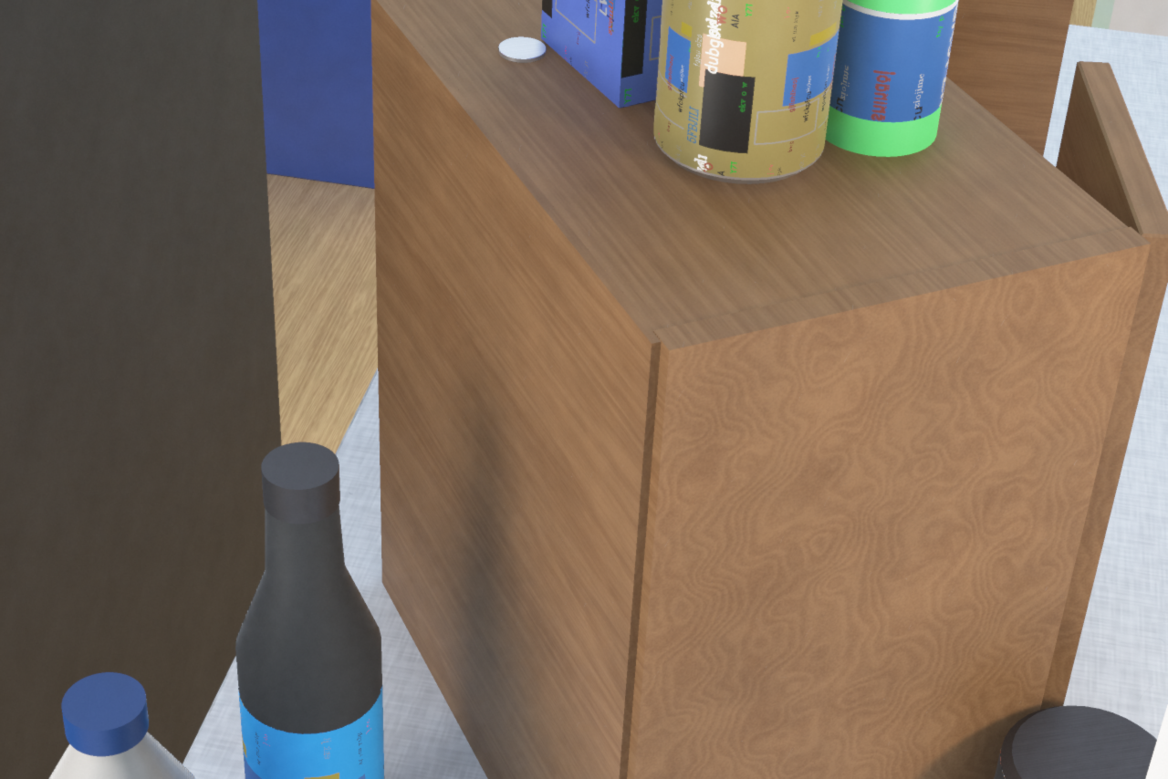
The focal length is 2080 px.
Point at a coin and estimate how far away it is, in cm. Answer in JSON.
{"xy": [522, 49], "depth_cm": 85.9}
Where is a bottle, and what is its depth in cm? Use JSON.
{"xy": [308, 636], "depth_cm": 83.0}
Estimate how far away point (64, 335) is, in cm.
151.4
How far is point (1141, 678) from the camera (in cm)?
106.5
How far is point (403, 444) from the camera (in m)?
1.004
